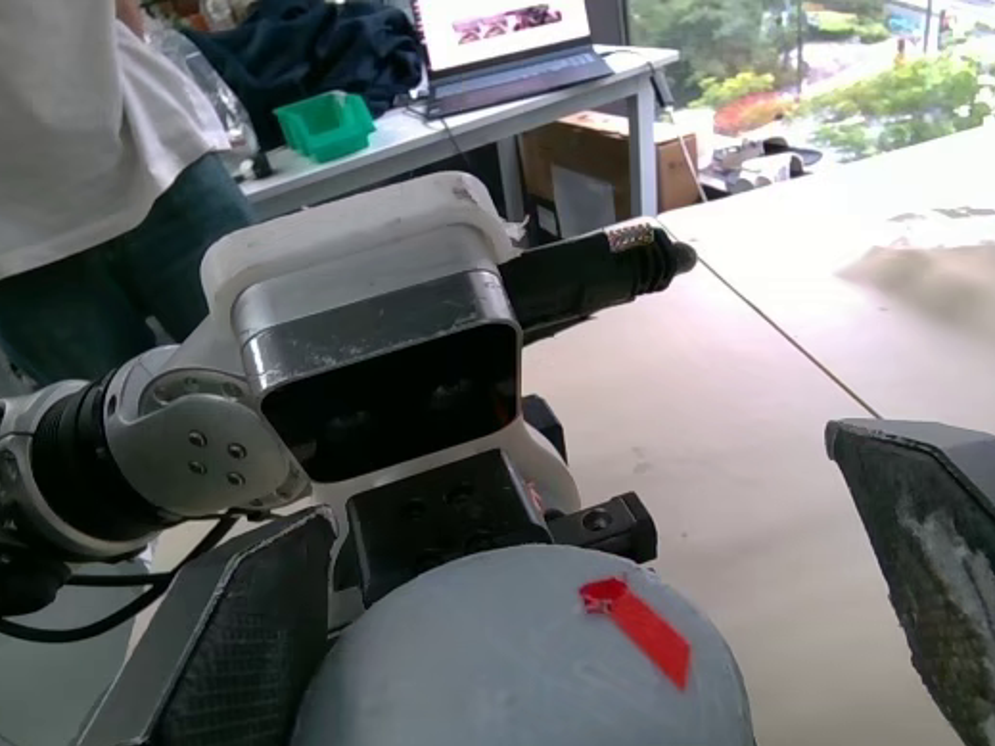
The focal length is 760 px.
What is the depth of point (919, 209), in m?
0.520
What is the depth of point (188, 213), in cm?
92.6
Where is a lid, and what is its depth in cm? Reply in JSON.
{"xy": [524, 737], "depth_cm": 7.4}
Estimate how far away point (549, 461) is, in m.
0.160
